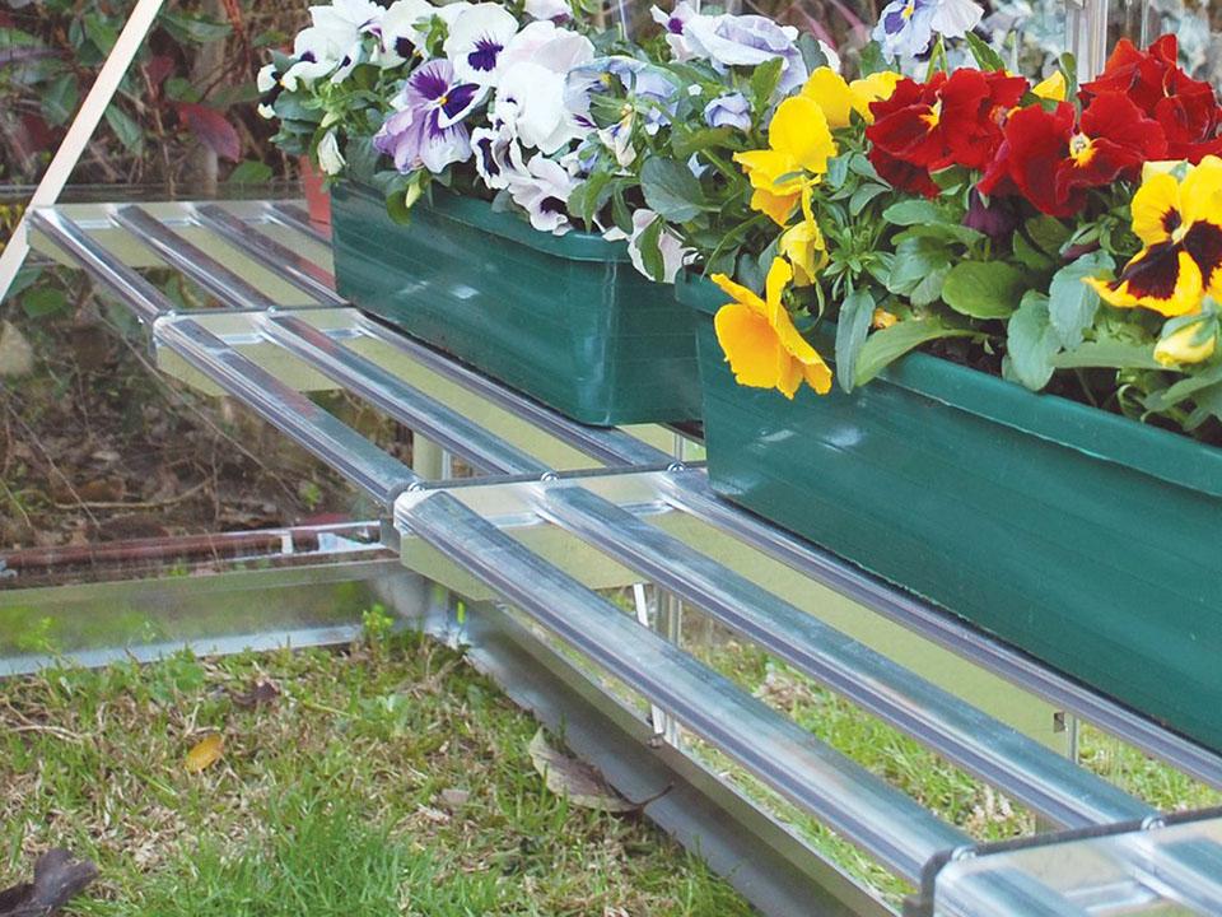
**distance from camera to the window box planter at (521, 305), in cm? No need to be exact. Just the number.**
174

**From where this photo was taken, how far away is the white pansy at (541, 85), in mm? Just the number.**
1691

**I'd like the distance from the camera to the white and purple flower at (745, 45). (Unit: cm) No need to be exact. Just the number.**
152

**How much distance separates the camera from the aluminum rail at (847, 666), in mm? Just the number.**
1259

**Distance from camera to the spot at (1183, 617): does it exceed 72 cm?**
yes

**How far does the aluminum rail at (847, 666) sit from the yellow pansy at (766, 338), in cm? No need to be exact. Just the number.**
23

